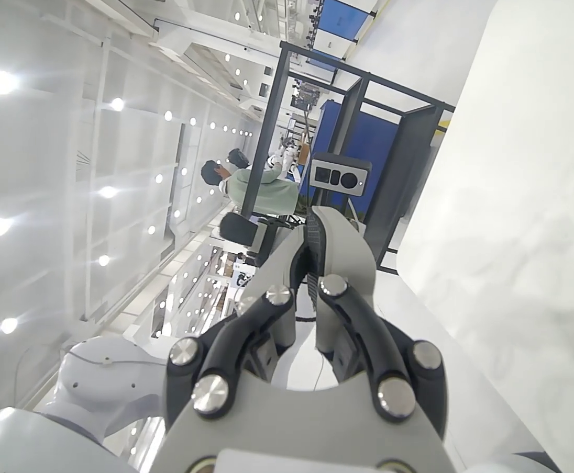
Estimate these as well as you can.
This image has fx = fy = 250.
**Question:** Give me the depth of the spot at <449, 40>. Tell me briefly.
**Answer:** About 174.5 cm from the camera.

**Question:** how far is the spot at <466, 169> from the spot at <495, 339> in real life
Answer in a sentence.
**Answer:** I get 27.3 cm.

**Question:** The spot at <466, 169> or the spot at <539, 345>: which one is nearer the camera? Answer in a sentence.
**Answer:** The spot at <539, 345> is closer.

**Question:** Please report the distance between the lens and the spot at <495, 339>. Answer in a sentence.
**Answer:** The depth is 29.6 cm.

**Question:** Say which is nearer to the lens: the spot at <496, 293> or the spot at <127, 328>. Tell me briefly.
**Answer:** The spot at <496, 293>, it seems.

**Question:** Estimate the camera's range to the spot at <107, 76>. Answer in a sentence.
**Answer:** That's 347.2 cm.

